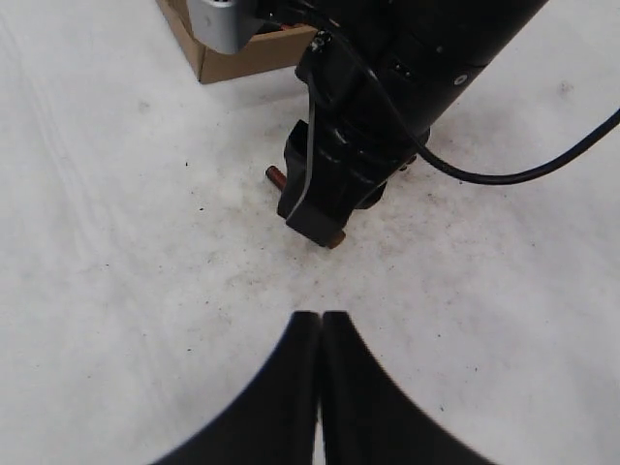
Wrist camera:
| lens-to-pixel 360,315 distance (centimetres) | 31.4 |
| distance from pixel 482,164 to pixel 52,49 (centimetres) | 34.4 |
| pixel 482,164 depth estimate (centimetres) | 40.6 |
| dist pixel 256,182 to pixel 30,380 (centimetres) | 17.6 |
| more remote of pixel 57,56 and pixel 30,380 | pixel 57,56 |
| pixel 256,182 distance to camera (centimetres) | 34.0 |
